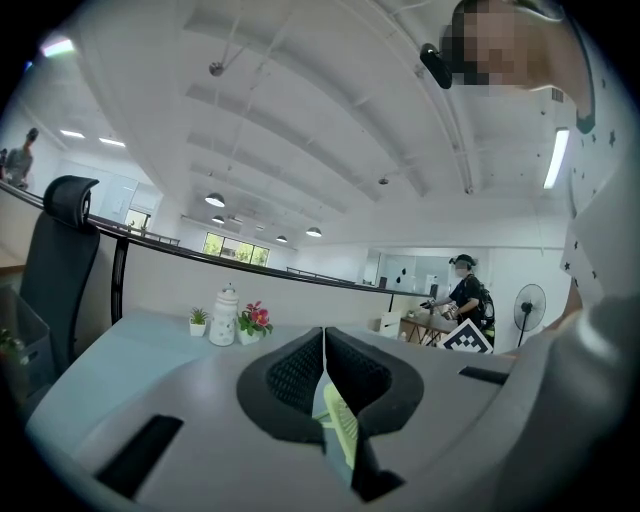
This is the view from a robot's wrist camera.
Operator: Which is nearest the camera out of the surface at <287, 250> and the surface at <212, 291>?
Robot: surface at <212, 291>
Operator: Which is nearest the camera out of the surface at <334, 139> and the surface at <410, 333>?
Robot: surface at <410, 333>
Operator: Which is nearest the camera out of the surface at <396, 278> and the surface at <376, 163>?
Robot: surface at <376, 163>
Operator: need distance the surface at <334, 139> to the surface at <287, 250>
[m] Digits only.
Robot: 4.3
